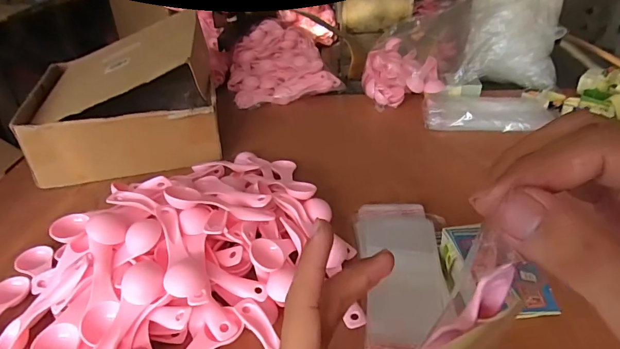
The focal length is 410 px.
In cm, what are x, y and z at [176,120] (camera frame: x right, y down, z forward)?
(-19.3, -7.8, 59.5)

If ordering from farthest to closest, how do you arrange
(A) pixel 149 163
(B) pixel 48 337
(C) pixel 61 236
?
(A) pixel 149 163 > (C) pixel 61 236 > (B) pixel 48 337

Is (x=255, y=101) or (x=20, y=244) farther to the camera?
(x=255, y=101)

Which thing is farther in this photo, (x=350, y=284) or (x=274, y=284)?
(x=274, y=284)

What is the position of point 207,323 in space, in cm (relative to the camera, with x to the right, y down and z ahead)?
(-9.3, 13.5, 37.2)

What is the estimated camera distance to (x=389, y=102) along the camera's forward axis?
0.797m

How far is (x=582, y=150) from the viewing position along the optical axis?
0.445 feet

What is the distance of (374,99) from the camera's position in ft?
2.629

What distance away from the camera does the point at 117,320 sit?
349mm

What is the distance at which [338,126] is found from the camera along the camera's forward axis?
76.4cm

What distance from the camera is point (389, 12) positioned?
1.083m

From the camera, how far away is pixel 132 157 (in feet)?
2.010

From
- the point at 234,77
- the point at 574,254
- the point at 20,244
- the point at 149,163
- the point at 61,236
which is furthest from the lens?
the point at 234,77

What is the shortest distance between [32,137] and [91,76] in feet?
0.537

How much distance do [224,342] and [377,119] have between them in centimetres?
51.8

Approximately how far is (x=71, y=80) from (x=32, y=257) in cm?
32.6

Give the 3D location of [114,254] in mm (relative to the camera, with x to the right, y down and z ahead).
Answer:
(-190, 78, 398)

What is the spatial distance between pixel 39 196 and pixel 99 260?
27.5 cm

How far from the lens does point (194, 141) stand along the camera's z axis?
621 mm

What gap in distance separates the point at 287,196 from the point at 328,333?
26.8cm

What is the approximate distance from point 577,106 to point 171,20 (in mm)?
746

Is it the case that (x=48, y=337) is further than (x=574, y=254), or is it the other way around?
(x=48, y=337)

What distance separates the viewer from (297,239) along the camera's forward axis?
1.447 feet
